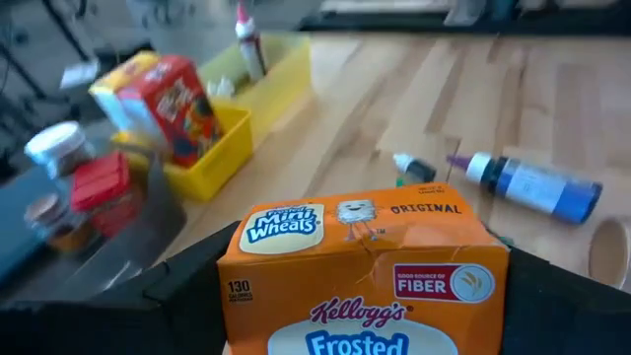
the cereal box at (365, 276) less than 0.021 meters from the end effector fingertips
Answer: No
